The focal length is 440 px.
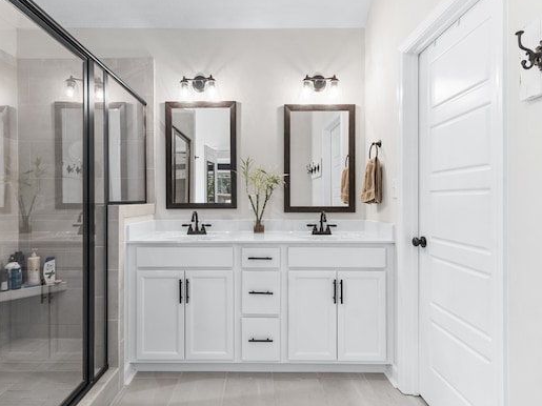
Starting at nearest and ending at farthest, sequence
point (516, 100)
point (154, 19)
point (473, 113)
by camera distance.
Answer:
point (516, 100)
point (473, 113)
point (154, 19)

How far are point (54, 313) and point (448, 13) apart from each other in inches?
88.6

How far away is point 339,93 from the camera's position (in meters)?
3.48

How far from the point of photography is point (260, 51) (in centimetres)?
346

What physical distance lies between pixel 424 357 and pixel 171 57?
275 cm

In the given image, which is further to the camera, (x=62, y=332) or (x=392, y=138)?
(x=392, y=138)

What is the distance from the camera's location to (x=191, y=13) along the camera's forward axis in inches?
131

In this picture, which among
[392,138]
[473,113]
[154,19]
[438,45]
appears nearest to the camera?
[473,113]

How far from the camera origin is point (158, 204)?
11.2 ft

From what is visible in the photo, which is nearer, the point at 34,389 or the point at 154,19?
the point at 34,389

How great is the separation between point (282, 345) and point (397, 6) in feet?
7.32

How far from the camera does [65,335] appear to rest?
202 centimetres

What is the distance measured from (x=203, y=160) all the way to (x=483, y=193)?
211 cm

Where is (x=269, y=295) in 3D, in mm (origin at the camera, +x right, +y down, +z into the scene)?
(-9, 590, 2820)

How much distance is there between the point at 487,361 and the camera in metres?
1.88

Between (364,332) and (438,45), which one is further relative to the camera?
(364,332)

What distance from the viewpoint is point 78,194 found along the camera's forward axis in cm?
215

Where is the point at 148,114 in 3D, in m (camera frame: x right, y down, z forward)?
(-0.95, -0.69, 3.39)

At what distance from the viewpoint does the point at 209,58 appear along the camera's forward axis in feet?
11.3

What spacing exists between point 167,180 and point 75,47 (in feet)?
4.74

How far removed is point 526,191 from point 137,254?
217cm

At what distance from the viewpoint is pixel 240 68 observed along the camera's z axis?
3.45m

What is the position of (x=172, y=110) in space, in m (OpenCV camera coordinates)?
(-0.78, -0.72, 3.42)
